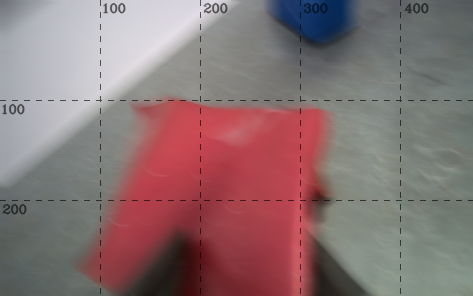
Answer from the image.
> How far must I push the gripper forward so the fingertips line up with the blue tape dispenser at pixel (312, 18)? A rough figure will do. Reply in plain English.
For the fingertips to be even with the blue tape dispenser at pixel (312, 18), the arm must advance 23 centimetres.
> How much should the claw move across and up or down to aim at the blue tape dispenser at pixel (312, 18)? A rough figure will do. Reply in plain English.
To face the blue tape dispenser at pixel (312, 18) head-on, the hand should translate 11 centimetres to the right and 13 centimetres up.
